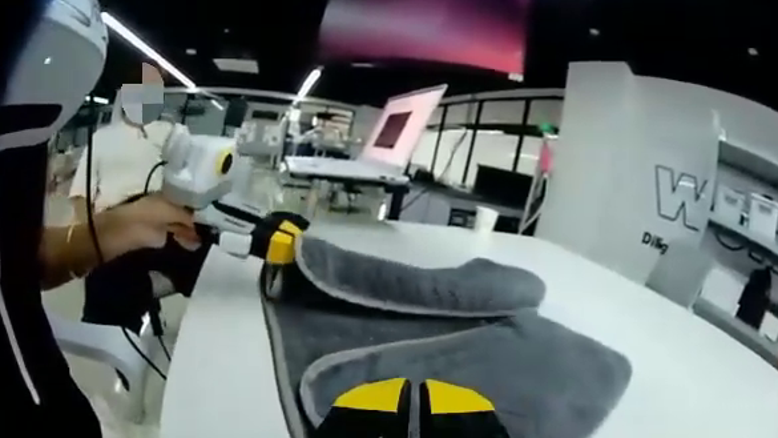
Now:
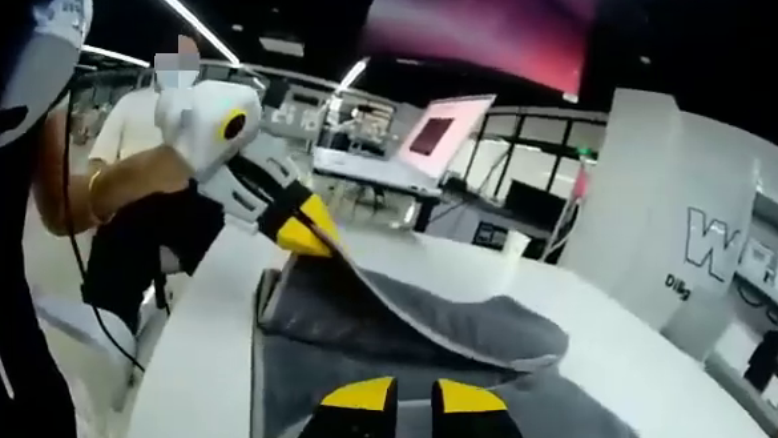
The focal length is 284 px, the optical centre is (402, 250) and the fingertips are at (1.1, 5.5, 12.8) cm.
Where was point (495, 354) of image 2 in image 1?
[477, 307]
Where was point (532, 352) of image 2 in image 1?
[511, 299]
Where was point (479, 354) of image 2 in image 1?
[463, 311]
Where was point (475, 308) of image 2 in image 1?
[454, 271]
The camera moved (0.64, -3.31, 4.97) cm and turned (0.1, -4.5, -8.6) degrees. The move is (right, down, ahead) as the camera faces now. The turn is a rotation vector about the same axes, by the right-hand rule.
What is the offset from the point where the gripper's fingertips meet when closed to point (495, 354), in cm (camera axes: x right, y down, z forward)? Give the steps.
Match in image 1: (477, 307)
Lens distortion: too large to triangulate
Depth ≈ 28.2 cm
Right of the camera ≈ 10.1 cm
Down from the camera ≈ 11.3 cm
Offset = (right, down, depth) − fingertips = (10.1, 11.3, 28.2) − (1.1, 5.5, 12.8) = (9.0, 5.8, 15.4) cm
Is that point where the fingertips would close? no
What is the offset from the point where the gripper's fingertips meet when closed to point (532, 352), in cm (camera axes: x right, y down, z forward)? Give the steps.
Match in image 1: (511, 299)
Lens distortion: too large to triangulate
Depth ≈ 28.8 cm
Right of the camera ≈ 15.0 cm
Down from the camera ≈ 11.7 cm
Offset = (right, down, depth) − fingertips = (15.0, 11.7, 28.8) − (1.1, 5.5, 12.8) = (13.9, 6.2, 16.0) cm
Is that point where the fingertips would close? no
